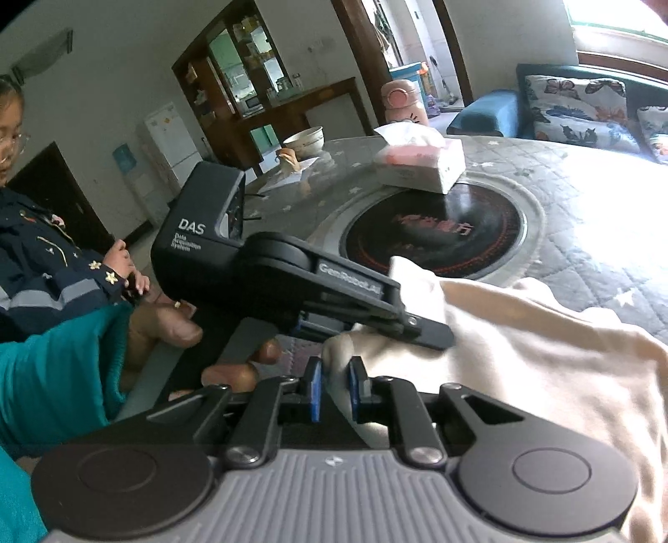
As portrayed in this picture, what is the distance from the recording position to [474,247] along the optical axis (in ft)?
1.029

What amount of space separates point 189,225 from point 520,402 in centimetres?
21.7

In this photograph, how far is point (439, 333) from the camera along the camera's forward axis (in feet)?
0.668

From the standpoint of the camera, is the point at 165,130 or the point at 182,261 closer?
the point at 182,261

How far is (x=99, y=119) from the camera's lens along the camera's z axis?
2.863m

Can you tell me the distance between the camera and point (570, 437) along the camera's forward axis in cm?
5.0

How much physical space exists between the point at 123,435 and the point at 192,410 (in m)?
0.024

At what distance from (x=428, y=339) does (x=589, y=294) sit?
16.7cm

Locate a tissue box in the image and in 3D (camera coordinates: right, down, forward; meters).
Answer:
(422, 163), at (0.126, -0.178, 0.403)

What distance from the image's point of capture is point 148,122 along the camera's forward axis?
10.162 ft

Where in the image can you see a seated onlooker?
(38, 259)

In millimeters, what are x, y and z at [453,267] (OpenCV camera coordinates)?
(124, -23, 305)

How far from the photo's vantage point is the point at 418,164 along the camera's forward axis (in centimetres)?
40.7

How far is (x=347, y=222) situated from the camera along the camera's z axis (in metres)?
0.452

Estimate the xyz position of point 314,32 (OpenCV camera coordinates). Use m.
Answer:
(-0.156, -2.124, 1.917)

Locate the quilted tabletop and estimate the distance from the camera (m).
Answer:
(585, 234), 0.256 m

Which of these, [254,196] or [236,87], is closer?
[254,196]

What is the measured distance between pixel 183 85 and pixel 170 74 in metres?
0.292

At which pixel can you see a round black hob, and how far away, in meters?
(434,234), 0.358 meters

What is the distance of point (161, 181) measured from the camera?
12.464 feet

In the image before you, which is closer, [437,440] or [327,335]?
[437,440]
